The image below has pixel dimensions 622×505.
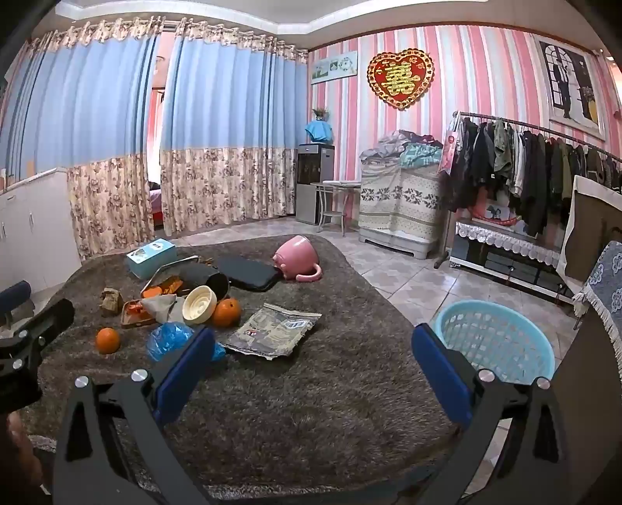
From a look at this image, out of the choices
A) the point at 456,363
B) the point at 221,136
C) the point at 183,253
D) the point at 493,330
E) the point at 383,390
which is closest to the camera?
the point at 456,363

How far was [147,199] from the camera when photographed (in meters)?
1.931

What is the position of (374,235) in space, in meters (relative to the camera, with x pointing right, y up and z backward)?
(0.599, 0.189, -2.248)

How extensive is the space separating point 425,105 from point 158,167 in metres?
2.875

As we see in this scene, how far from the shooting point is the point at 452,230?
6.369ft

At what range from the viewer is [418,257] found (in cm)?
199.9

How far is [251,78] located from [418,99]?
1945 mm

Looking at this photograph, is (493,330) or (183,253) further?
(183,253)

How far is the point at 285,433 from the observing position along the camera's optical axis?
7.12 inches

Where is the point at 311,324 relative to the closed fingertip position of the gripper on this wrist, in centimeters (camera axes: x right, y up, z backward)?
(-0.2, -5.9, -19.3)

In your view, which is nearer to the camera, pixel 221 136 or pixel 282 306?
pixel 282 306

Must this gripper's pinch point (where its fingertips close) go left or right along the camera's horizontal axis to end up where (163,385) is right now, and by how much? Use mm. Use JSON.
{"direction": "left", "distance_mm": 50}

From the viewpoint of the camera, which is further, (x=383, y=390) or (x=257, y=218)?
(x=257, y=218)

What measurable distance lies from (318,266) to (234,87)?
275.3 centimetres

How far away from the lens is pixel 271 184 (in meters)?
2.965

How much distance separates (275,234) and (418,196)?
149.3 cm

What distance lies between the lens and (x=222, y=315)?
12.52 inches

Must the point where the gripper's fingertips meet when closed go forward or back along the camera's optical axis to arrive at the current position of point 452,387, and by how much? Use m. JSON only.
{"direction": "back", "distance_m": 0.066}

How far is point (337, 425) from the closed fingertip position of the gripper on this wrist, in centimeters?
14.8

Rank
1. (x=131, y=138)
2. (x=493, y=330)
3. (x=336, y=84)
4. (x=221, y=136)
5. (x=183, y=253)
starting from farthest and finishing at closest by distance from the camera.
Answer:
1. (x=336, y=84)
2. (x=221, y=136)
3. (x=131, y=138)
4. (x=183, y=253)
5. (x=493, y=330)

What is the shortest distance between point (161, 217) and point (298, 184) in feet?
5.761

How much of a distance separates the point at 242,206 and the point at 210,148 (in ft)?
2.729

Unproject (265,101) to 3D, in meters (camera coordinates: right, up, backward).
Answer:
(-0.580, 1.899, -2.492)

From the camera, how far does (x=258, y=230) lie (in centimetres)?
267.8

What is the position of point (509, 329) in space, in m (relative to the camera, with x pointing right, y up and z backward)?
(0.403, -0.151, -0.346)

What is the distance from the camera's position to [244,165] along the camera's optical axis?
103.98 inches

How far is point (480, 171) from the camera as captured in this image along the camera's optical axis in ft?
4.559
